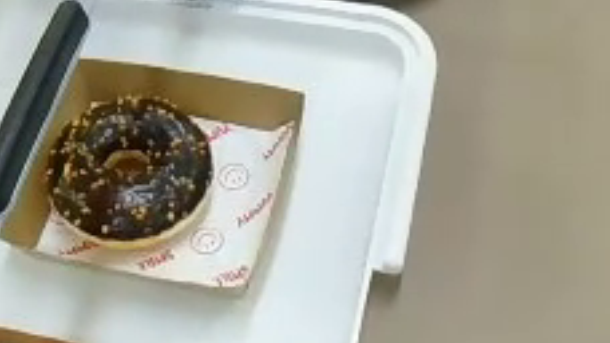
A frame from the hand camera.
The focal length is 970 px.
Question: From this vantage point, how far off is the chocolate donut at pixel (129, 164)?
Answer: 53.7 centimeters

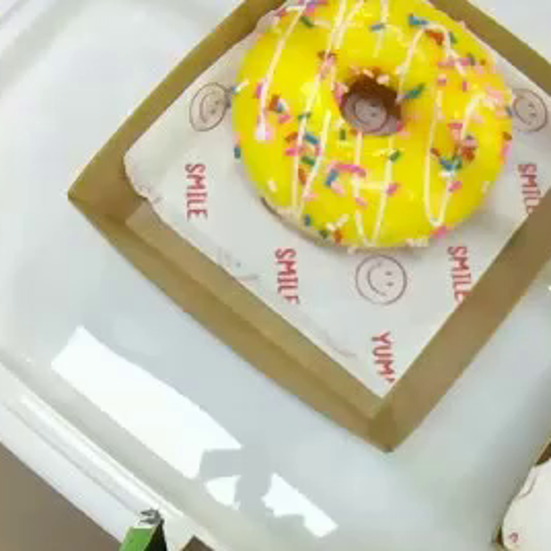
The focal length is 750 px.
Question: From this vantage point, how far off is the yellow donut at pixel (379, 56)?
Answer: 23.3 centimeters

